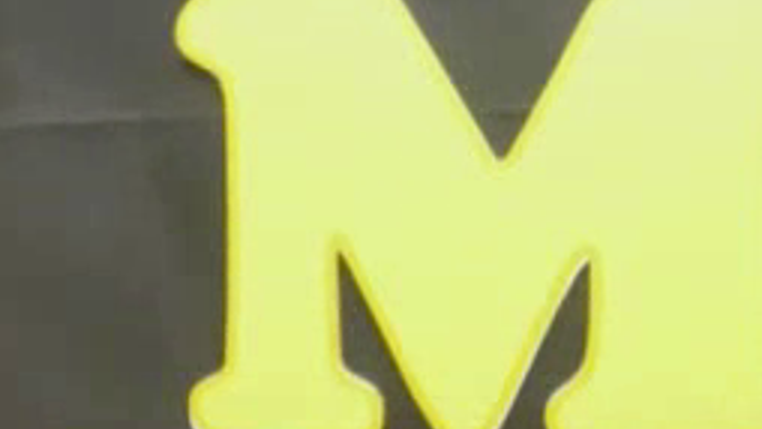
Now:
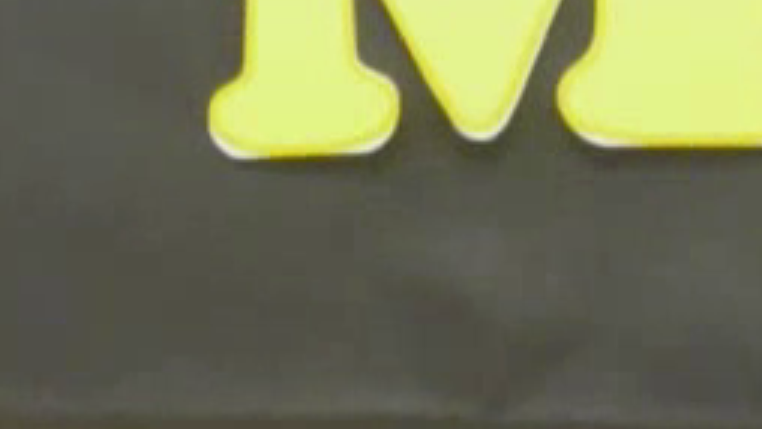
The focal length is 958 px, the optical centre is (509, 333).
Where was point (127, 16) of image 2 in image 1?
[106, 284]
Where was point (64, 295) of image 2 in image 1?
out of view
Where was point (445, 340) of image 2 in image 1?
out of view
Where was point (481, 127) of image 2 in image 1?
out of view
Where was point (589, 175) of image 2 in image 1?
out of view
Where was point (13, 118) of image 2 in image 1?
out of view
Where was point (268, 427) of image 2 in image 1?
out of view
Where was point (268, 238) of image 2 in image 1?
out of view
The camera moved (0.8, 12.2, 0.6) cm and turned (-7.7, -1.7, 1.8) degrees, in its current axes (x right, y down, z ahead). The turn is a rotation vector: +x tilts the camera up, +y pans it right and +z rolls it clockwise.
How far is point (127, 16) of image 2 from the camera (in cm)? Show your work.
In image 1: (106, 284)
Lens distortion: too large to triangulate
Depth ≈ 50.4 cm
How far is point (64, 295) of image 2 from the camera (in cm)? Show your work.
In image 1: out of view, so can't triangulate
Depth ≈ 55.7 cm
